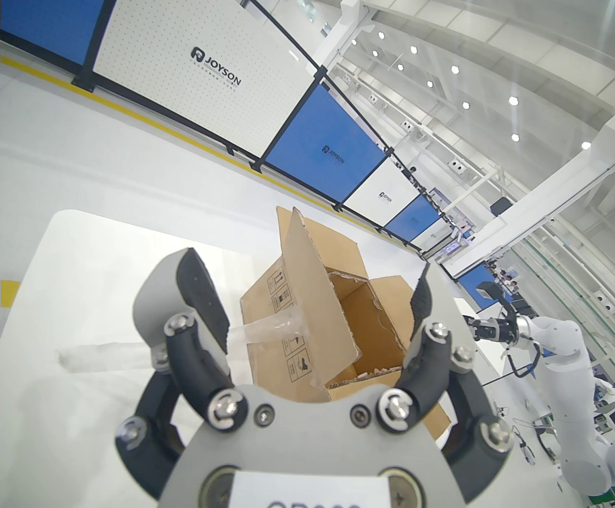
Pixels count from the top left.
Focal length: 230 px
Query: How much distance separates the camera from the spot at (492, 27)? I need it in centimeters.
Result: 408.2 centimeters
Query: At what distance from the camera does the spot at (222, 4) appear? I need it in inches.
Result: 57.6 inches
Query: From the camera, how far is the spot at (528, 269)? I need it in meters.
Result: 5.429 meters
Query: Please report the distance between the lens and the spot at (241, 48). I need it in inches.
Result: 67.0 inches
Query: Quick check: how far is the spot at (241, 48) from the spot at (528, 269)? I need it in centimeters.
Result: 726.0 centimeters
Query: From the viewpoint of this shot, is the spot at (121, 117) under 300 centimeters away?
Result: yep
